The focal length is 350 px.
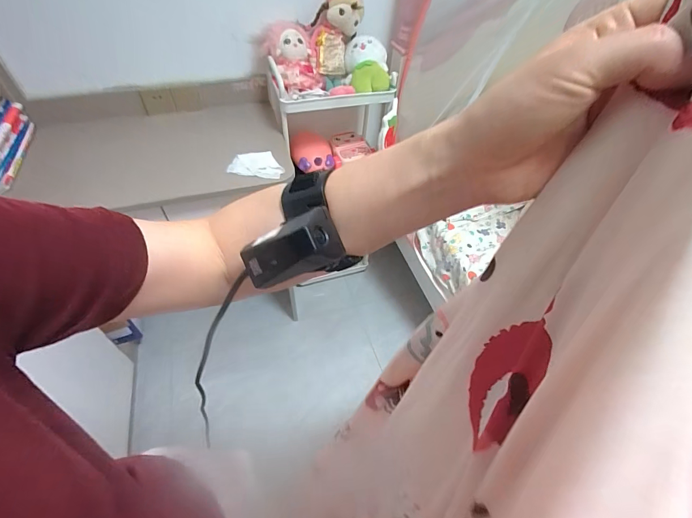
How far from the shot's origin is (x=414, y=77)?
3.794ft

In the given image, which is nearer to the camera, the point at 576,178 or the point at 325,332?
the point at 576,178

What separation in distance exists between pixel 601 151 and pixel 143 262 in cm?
25.7

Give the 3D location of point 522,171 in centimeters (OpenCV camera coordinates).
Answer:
(9.1, -4.5, 18.1)

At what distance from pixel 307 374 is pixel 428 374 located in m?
1.221

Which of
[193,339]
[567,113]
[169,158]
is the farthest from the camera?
[193,339]

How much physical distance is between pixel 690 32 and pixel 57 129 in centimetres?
147.3

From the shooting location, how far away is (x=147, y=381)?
1.396 m

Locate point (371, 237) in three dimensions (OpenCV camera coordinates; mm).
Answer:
(17, -14, 239)

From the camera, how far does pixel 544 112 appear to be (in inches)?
6.16

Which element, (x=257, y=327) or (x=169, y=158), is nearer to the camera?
(x=169, y=158)

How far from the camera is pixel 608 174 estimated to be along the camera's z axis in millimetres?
161

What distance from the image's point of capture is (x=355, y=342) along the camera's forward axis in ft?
5.099

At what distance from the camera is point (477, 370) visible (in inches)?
9.36

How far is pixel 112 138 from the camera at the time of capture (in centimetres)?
115.6

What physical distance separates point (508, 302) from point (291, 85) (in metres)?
0.966

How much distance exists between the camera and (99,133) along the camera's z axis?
44.78 inches

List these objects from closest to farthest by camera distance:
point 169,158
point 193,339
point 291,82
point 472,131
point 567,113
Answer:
point 567,113 < point 472,131 < point 291,82 < point 169,158 < point 193,339

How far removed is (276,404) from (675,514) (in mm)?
1397

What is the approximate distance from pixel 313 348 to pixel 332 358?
93mm

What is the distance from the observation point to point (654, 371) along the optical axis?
119mm

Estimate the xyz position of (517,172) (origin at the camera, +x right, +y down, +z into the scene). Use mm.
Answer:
(89, -45, 182)

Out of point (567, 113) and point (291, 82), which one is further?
point (291, 82)
